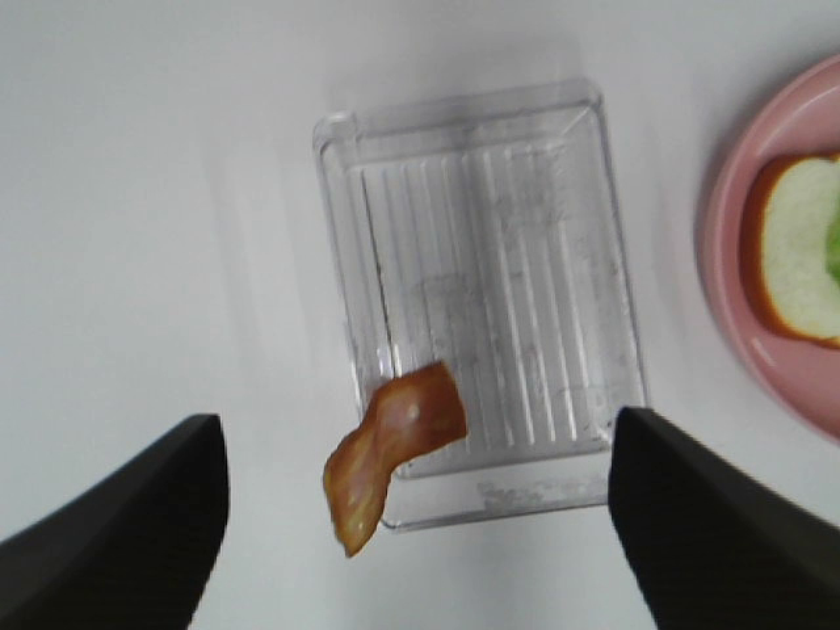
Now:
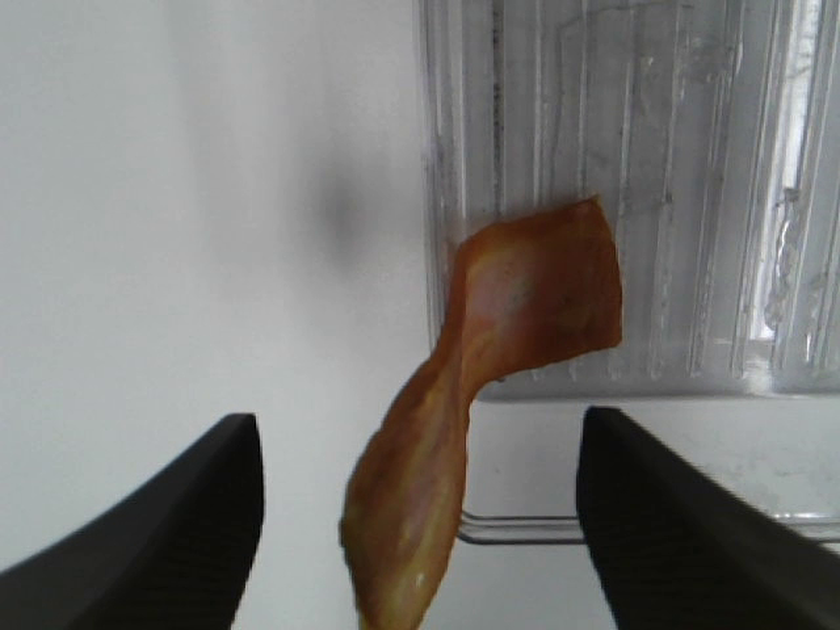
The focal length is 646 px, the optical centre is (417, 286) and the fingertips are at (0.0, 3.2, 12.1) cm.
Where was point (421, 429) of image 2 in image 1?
[355, 455]
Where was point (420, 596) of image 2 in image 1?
[362, 534]
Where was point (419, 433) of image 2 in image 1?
[354, 456]
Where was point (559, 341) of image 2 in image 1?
[436, 437]
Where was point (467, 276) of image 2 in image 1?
[382, 405]
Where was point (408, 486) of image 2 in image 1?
[350, 477]
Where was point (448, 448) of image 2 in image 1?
[371, 472]
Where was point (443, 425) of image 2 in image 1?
[367, 459]
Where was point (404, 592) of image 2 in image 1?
[353, 526]
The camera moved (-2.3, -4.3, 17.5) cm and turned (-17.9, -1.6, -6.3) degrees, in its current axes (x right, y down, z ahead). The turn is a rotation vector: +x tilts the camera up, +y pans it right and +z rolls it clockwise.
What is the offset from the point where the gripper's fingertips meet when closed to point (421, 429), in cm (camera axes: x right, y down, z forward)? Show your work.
Same point in image 1: (355, 455)
Lens distortion: small
With the camera's turn undone = (355, 455) rotated by (17.9, 1.6, 6.3) degrees = (368, 243)
Disparity in y = 243 - 429 = -186 px
Pixels from centre = 243 - 286 = -43 px
Depth = (focal length × move down - pixels from centre × move ahead) / disparity = (646 × (-4.3) - (-43) × 17.5) / (-186) = (-2777.8 - (-752.5)) / (-186) = -2025.3 / (-186) = 10.9 cm
Right of the camera = (x - centre x) × depth / focal length = (421 - 417) × 10.9 / 646 = 0.1 cm
Down from the camera = (y - centre y) × depth / focal length = (429 - 286) × 10.9 / 646 = 2.4 cm
Offset = (right, down, depth) - fingertips = (0.1, 2.4, 10.9) - (0.0, 3.2, 12.1) = (0.1, -0.8, -1.2) cm
Would closing now pinch that exact spot? maybe
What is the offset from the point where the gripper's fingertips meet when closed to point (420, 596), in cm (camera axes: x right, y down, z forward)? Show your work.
Same point in image 1: (362, 534)
Lens distortion: small
With the camera's turn undone = (362, 534) rotated by (17.9, 1.6, 6.3) degrees = (369, 315)
Disparity in y = 315 - 596 = -281 px
Pixels from centre = 315 - 286 = 29 px
Depth = (focal length × move down - pixels from centre × move ahead) / disparity = (646 × (-4.3) - 29 × 17.5) / (-281) = (-2777.8 - 507.5) / (-281) = -3285.3 / (-281) = 11.7 cm
Right of the camera = (x - centre x) × depth / focal length = (420 - 417) × 11.7 / 646 = 0.1 cm
Down from the camera = (y - centre y) × depth / focal length = (596 - 286) × 11.7 / 646 = 5.6 cm
Offset = (right, down, depth) - fingertips = (0.1, 5.6, 11.7) - (0.0, 3.2, 12.1) = (0.1, 2.4, -0.4) cm
Would closing now pinch that exact spot? no
